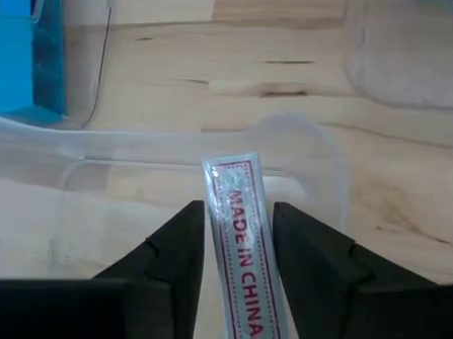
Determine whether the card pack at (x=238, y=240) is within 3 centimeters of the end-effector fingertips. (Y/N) Y.
